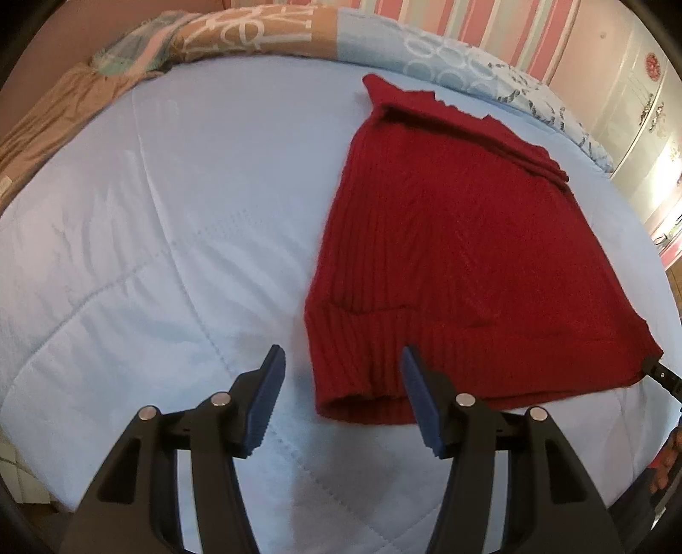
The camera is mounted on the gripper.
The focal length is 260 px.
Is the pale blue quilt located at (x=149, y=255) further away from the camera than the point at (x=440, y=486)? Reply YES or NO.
YES.
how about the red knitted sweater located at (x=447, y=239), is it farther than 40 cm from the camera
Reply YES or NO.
NO.
